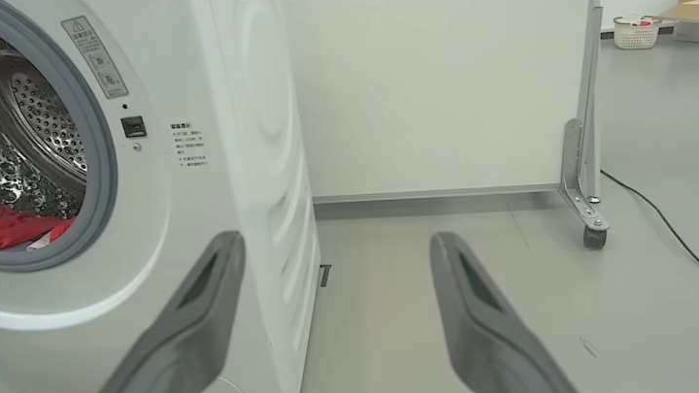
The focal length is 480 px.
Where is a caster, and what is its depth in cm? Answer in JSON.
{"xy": [593, 235], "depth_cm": 97.1}
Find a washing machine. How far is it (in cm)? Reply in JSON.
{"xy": [15, 5], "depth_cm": 42.1}
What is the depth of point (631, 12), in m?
2.541
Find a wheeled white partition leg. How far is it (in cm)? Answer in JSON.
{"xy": [572, 155], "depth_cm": 105.0}
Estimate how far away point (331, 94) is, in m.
1.006
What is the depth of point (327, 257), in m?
1.076
